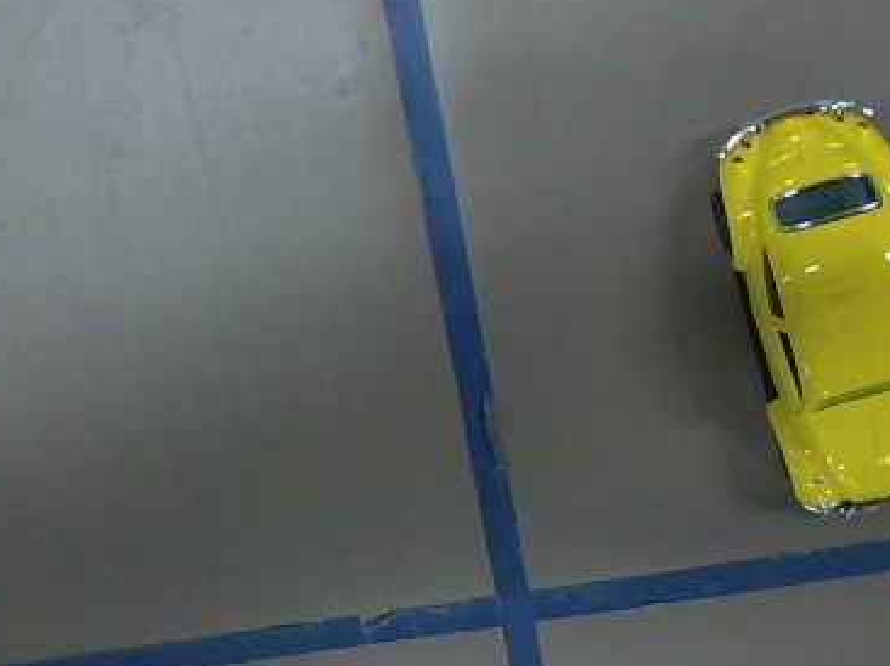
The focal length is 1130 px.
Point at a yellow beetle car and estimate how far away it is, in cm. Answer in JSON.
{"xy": [813, 190], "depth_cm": 27.9}
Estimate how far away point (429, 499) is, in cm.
33.2
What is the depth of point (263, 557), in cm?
33.8
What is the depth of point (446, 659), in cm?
34.1
